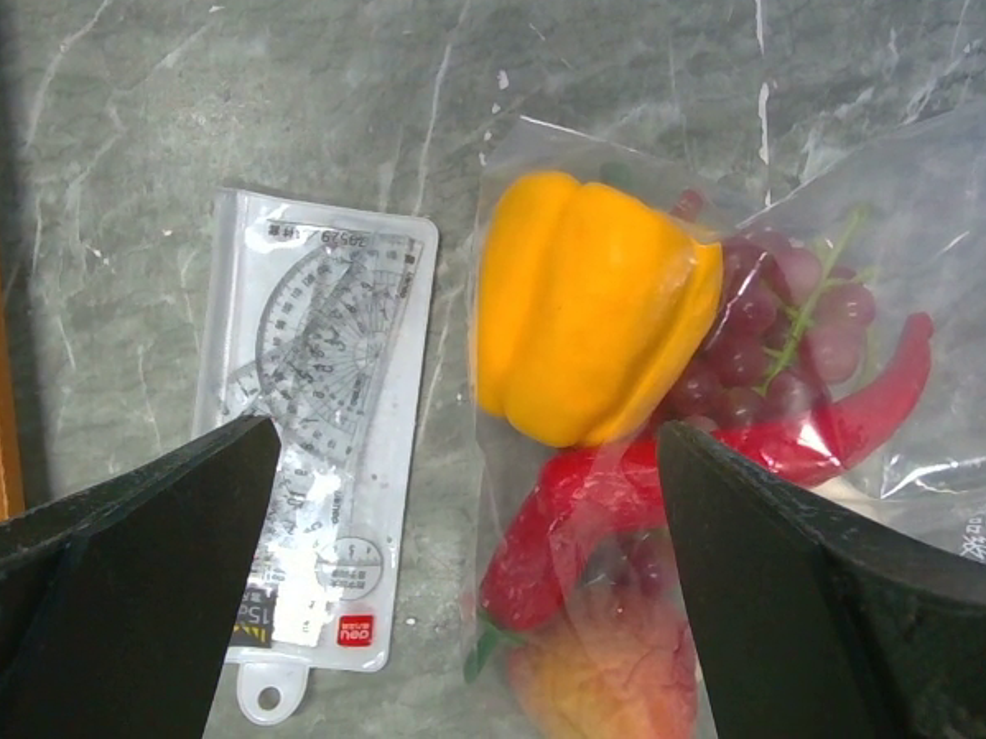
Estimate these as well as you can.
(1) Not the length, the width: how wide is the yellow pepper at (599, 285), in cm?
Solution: Probably around 7.0 cm.
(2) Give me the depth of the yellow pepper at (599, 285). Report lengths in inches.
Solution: That's 7.7 in.
